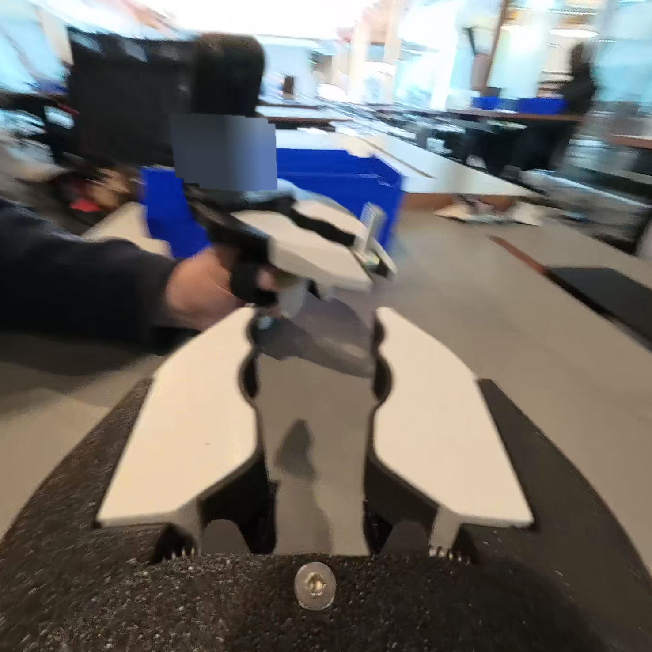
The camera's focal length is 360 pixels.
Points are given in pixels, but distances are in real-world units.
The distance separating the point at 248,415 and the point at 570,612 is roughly 2.5in.
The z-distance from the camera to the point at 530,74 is 191.0in.
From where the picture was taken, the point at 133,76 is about 49.7in away.
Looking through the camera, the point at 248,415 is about 3.1in away.
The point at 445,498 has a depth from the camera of 2.5in.
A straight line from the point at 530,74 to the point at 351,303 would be 240.7in long.
